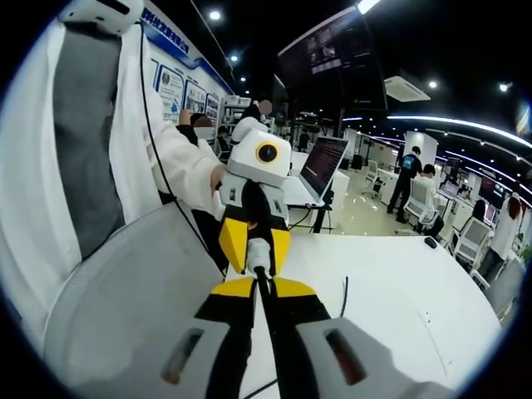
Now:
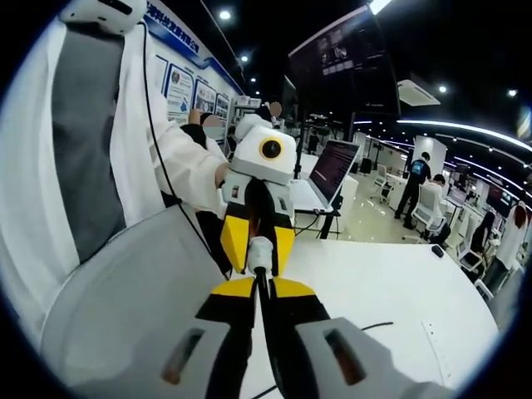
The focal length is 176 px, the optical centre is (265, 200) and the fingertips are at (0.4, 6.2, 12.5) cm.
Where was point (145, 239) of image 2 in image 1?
[144, 236]
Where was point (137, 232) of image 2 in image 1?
[136, 229]
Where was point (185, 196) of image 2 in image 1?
[181, 195]
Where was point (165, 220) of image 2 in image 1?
[163, 217]
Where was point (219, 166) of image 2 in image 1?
[214, 168]
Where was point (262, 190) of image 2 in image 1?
[257, 192]
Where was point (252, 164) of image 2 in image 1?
[248, 167]
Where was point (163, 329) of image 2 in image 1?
[163, 326]
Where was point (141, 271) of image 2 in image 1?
[141, 267]
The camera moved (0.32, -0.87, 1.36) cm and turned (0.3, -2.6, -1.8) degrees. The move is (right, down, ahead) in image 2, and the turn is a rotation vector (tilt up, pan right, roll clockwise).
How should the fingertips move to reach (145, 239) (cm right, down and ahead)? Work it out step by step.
Match in image 1: (144, 236)
Lens distortion: too large to triangulate
Estimated depth ≈ 22.6 cm
Right of the camera ≈ -19.1 cm
Down from the camera ≈ 6.2 cm
Offset = (right, down, depth) - fingertips = (-19.1, 6.2, 22.6) - (0.4, 6.2, 12.5) = (-19.5, 0.0, 10.1) cm
Between the fingers? no
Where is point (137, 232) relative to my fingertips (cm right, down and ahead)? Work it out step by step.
Match in image 1: (136, 229)
Lens distortion: large, but it mostly cancels out here
Without the rotation = (136, 229) rotated by (-0.3, 2.6, 1.8) degrees = (147, 225)
Shift in x = 147 - 137 = 10 px
Pixels from centre = 147 - 265 = -118 px
Depth = (focal length × move right - pixels from centre × move ahead) / shift = (176 × 0.32 - (-118) × 1.36) / 10 = (56.32 - (-160.48)) / 10 = 216.8 / 10 = 21.7 cm
Right of the camera ≈ -20.1 cm
Down from the camera ≈ 4.9 cm
Offset = (right, down, depth) - fingertips = (-20.1, 4.9, 21.7) - (0.4, 6.2, 12.5) = (-20.5, -1.3, 9.2) cm
Between the fingers? no
